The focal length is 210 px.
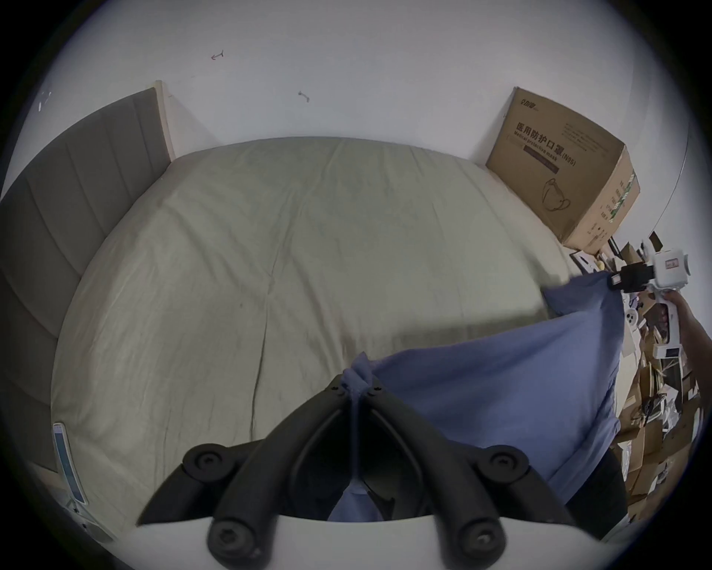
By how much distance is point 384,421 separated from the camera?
6.9cm

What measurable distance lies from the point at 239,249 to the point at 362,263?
0.193 m

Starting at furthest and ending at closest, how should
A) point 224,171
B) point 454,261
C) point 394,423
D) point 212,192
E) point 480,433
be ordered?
point 224,171 > point 212,192 > point 454,261 > point 480,433 > point 394,423

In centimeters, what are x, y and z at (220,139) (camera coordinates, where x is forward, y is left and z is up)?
(60.5, 56.0, 60.2)

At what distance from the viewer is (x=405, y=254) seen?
1.086 ft

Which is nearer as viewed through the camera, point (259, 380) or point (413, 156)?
point (259, 380)

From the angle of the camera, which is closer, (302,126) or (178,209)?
(178,209)

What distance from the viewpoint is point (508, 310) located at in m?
0.295

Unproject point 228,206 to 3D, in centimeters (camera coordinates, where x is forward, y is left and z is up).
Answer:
(35.8, 26.1, 16.2)

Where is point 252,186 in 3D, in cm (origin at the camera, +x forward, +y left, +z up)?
(40.9, 23.7, 22.7)

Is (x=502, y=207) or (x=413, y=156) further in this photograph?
(x=413, y=156)

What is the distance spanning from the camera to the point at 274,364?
0.206 m

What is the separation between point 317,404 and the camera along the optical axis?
7.9cm

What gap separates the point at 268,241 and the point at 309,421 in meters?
0.296

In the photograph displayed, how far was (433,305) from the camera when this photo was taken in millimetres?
280

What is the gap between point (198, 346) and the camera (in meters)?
0.200

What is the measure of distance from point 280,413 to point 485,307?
0.316m

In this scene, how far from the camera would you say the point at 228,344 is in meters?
0.210

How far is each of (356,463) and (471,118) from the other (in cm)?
116.2

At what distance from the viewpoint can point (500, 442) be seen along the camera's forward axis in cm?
16.0

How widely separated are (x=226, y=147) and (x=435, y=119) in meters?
0.867

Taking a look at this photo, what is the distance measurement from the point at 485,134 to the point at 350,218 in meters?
0.972

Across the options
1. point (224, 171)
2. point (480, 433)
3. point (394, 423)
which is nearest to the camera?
point (394, 423)
